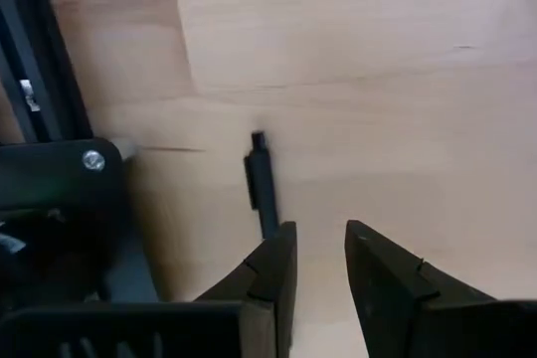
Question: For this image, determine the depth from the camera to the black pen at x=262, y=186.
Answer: 0.167 m.

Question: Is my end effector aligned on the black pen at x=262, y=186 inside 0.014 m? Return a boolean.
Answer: False

